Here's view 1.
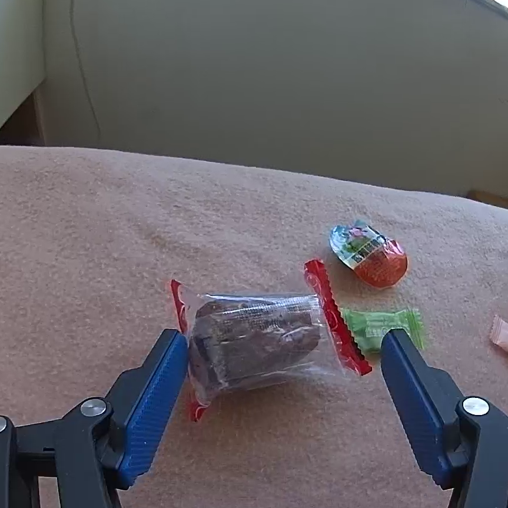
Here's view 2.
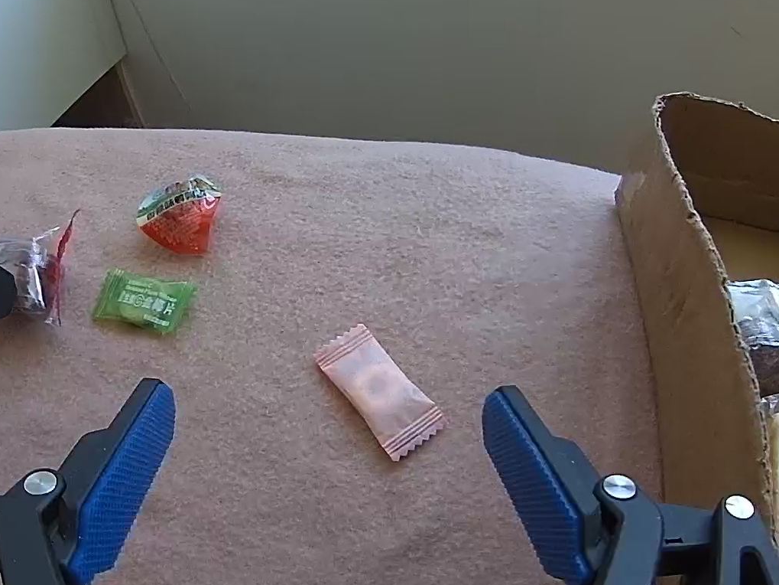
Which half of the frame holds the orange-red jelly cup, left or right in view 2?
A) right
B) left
B
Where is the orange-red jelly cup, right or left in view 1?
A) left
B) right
B
